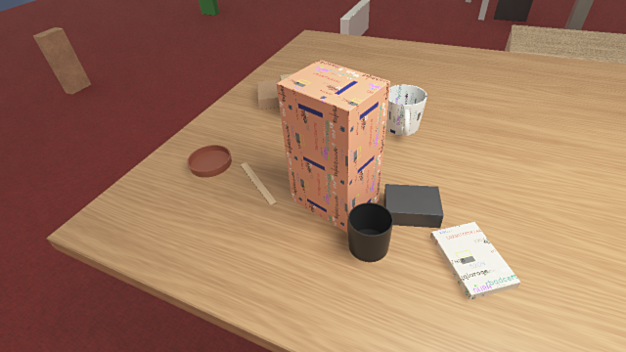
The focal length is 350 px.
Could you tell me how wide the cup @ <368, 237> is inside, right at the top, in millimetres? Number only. 53
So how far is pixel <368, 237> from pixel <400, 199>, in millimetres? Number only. 104
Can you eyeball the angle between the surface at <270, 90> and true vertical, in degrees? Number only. 90
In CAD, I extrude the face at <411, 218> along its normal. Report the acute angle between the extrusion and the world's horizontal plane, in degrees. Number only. 1
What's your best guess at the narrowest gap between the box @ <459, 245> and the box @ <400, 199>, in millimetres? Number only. 10
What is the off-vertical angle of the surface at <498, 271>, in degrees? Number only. 90
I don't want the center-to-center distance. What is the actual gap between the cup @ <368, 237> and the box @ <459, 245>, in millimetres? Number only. 58
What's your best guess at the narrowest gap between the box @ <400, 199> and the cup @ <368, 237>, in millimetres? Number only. 17
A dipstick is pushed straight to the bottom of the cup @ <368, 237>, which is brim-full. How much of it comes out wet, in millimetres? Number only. 51
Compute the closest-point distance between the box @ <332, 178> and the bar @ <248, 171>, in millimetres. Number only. 24
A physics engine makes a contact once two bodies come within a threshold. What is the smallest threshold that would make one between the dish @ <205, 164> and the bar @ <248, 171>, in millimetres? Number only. 19
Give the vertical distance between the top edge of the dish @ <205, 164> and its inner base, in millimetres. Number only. 11
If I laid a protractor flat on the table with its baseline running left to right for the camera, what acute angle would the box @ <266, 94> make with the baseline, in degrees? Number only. 82
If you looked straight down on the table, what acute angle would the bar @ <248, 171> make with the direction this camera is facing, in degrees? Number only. 29
